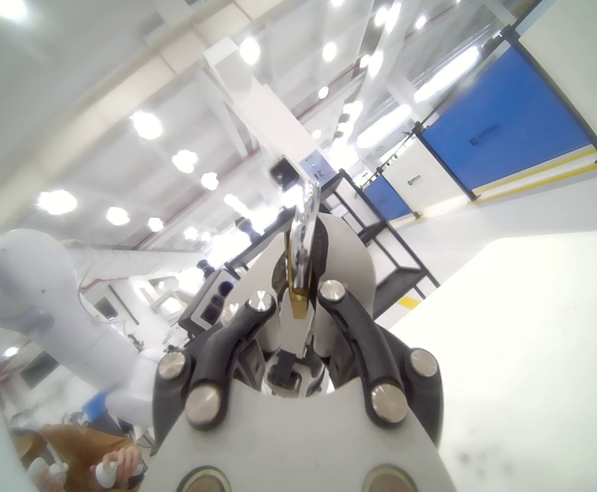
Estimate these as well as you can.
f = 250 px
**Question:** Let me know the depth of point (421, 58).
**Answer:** about 4722 mm

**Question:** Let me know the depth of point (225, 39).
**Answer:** about 2199 mm

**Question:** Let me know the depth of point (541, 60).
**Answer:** about 1452 mm

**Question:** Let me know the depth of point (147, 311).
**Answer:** about 5513 mm

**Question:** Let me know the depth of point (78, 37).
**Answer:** about 2005 mm

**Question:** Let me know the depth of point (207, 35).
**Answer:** about 2368 mm

